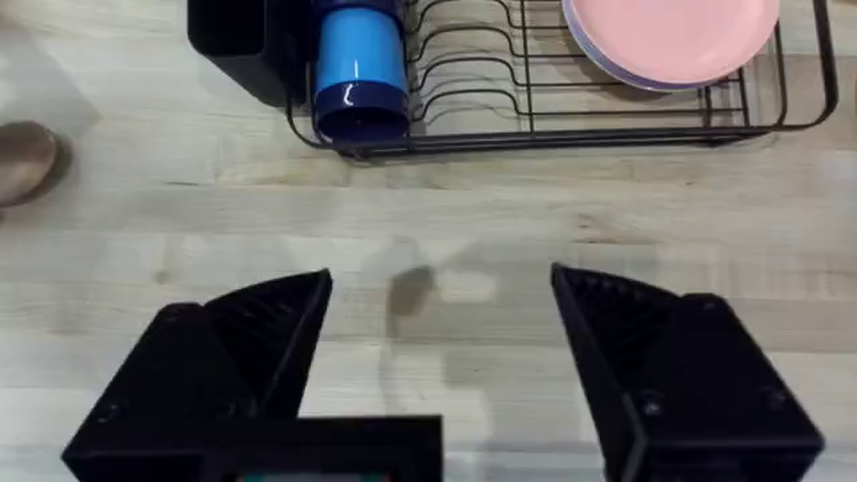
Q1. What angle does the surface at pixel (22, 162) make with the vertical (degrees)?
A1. 77°

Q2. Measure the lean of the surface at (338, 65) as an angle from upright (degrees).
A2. 73°

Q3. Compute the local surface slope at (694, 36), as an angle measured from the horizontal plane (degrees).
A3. 9°

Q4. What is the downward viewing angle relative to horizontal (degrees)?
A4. 84°

